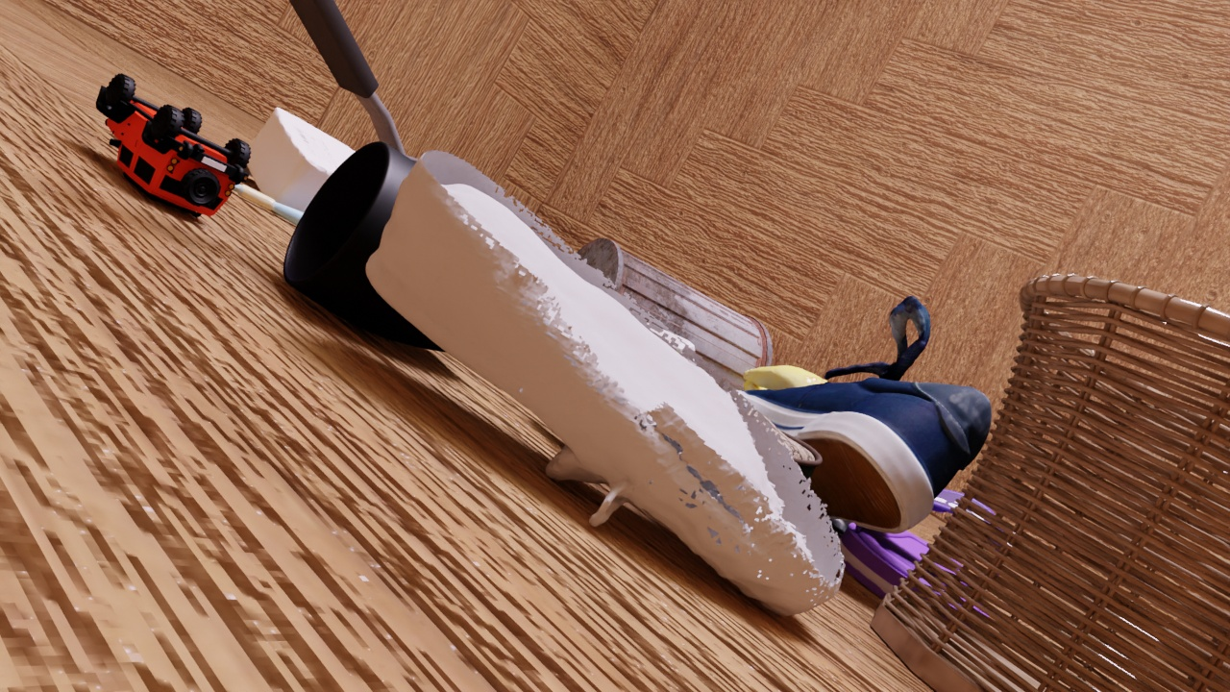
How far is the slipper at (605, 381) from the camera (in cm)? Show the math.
Edge pixels: (388, 218), (828, 598)
Physical span across the view ≈ 24.4 cm
Span in pixels = sqrt((828 - 388)^2 + (598 - 218)^2) = 581 px
Focal length ≈ 880 px
Depth = focal length * physical span / span in pixels = 880 * 24.4 / 581 = 37.0 cm
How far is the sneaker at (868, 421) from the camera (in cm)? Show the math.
Edge pixels: (781, 366), (896, 533)
Physical span across the view ≈ 14.9 cm
Span in pixels = sqrt((896 - 781)^2 + (533 - 366)^2) = 203 px
Depth = focal length * physical span / span in pixels = 880 * 14.9 / 203 = 64.6 cm
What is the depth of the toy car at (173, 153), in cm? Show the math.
Edge pixels: (96, 100), (247, 175)
Physical span across the view ≈ 9.3 cm
Span in pixels = sqrt((247 - 96)^2 + (175 - 100)^2) = 169 px
Depth = focal length * physical span / span in pixels = 880 * 9.3 / 169 = 48.4 cm
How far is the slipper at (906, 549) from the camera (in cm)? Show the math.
Edge pixels: (836, 527), (962, 493)
Physical span across the view ≈ 9.9 cm
Span in pixels = sqrt((962 - 836)^2 + (527 - 493)^2) = 131 px
Depth = focal length * physical span / span in pixels = 880 * 9.9 / 131 = 66.5 cm
